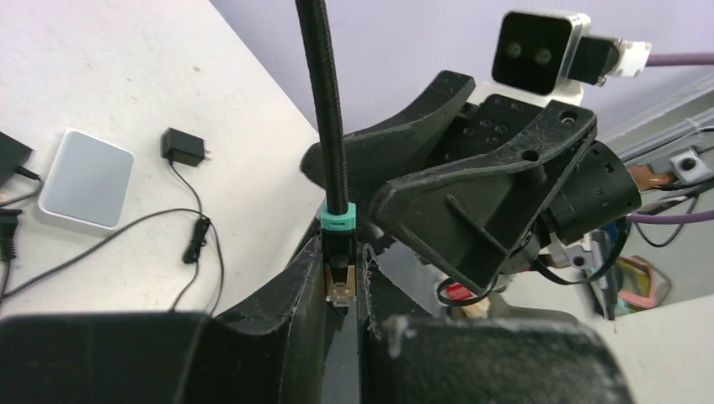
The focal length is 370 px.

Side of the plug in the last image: left.
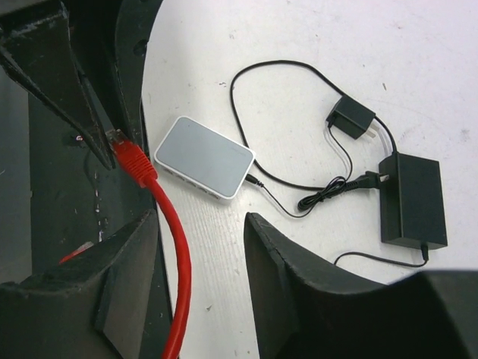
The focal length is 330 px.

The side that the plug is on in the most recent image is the right.
